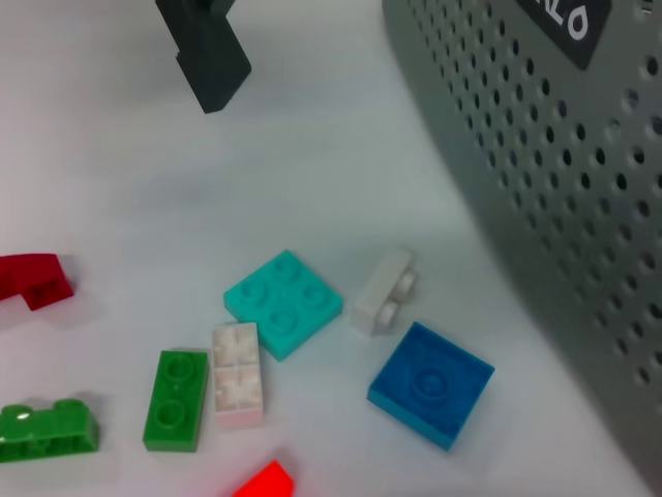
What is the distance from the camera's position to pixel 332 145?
0.29 meters

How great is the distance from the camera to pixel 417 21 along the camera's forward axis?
270mm

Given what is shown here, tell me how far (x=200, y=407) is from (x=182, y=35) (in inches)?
4.50

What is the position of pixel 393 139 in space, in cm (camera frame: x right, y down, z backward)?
(2.6, -5.2, -29.0)

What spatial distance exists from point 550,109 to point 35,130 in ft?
0.71

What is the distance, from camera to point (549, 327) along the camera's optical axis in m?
0.22

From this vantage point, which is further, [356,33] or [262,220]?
[356,33]

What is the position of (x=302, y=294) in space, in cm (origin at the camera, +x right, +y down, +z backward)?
(-1.3, 1.5, -22.7)

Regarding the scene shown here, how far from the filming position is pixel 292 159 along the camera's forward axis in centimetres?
27.9

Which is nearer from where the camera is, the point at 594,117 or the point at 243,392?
the point at 594,117

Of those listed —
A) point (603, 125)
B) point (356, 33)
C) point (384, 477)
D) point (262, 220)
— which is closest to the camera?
point (603, 125)

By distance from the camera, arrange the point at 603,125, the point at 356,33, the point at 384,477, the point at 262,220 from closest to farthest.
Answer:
1. the point at 603,125
2. the point at 384,477
3. the point at 262,220
4. the point at 356,33

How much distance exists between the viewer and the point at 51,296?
22.6cm

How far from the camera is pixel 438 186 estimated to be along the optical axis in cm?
27.3

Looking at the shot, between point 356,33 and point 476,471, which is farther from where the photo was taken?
point 356,33

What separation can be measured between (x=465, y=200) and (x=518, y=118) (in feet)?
0.19

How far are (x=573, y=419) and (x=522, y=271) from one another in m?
0.05

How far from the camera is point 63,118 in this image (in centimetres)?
28.5

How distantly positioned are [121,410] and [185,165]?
0.367ft

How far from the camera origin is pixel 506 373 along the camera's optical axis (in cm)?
22.3

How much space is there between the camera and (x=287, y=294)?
227 millimetres

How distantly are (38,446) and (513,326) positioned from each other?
164 mm

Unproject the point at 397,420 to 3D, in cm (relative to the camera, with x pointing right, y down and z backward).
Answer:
(2.0, 5.6, -21.0)
